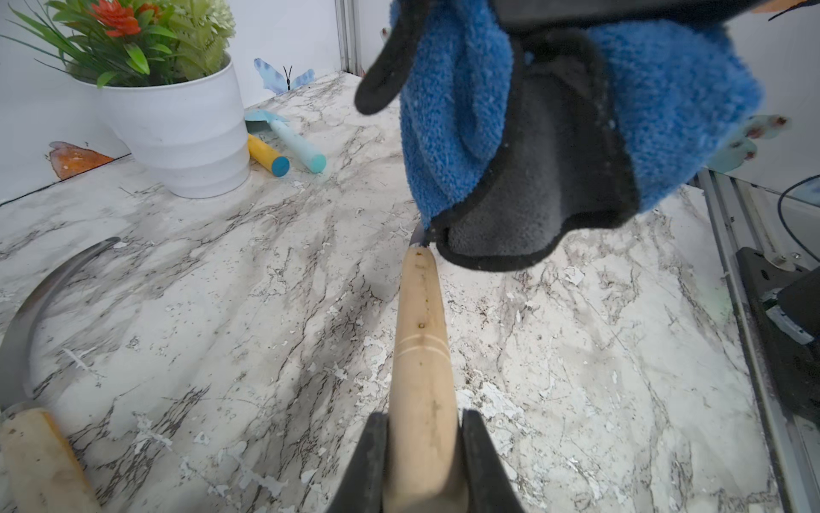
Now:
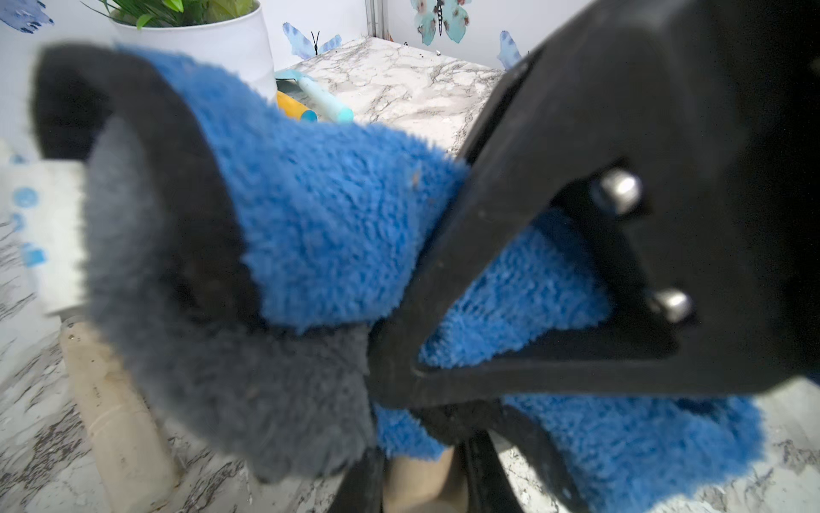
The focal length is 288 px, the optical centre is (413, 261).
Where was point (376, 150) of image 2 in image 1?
moved
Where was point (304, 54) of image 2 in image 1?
[276, 89]
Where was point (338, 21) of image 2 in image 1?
[310, 56]
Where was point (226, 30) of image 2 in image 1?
[197, 88]
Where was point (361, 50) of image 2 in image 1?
[334, 87]
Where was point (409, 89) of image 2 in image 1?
[382, 131]
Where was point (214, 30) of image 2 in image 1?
[184, 88]
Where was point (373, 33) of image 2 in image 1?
[346, 69]
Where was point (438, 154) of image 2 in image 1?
moved
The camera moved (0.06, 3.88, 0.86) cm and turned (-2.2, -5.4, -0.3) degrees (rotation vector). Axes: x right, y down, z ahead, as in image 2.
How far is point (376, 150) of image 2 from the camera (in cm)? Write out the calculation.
Match in image 1: it moved, so can't triangulate
Depth ~ 5.2 cm
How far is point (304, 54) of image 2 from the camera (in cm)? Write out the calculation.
Match in image 1: (276, 89)
Lens distortion: small, but non-square pixels can throw off triangulation
Depth ~ 54.8 cm
